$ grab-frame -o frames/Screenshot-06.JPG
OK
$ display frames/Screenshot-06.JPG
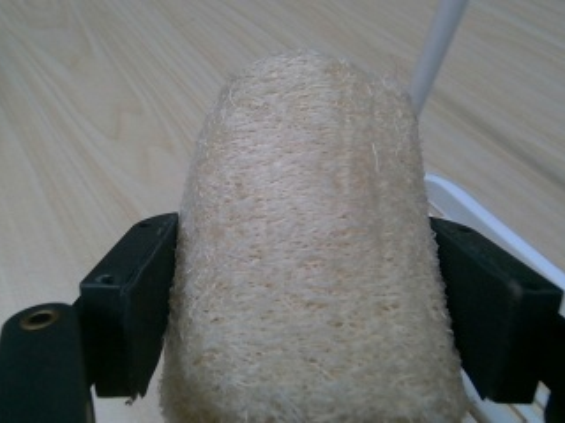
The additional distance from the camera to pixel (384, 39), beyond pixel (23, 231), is 8.5 cm.
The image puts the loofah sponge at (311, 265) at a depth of 6.0 cm.
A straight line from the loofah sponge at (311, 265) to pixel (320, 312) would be 0.7 cm long.
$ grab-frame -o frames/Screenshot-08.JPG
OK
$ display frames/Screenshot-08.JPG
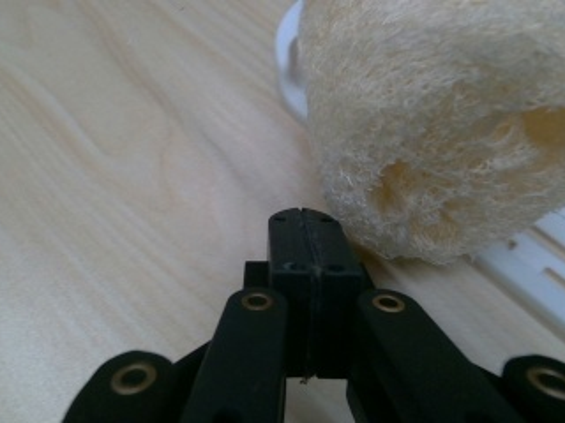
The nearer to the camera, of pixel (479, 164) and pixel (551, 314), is pixel (479, 164).
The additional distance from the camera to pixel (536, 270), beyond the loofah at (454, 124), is 3.9 cm.
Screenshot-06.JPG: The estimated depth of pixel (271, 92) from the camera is 7.4 cm.
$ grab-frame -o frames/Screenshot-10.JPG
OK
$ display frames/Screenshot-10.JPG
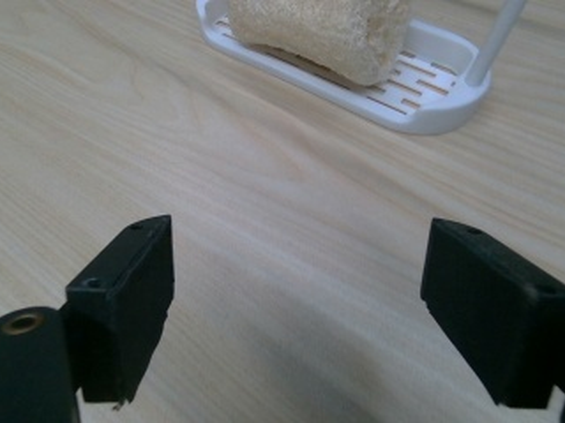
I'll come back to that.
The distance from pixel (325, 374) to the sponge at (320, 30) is 13.8 cm.
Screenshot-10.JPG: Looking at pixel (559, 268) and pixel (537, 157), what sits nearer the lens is pixel (559, 268).
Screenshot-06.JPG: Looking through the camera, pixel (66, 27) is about 28.6 cm away.
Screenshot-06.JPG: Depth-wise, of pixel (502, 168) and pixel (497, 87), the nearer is pixel (502, 168).
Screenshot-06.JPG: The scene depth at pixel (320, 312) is 5.7 cm.
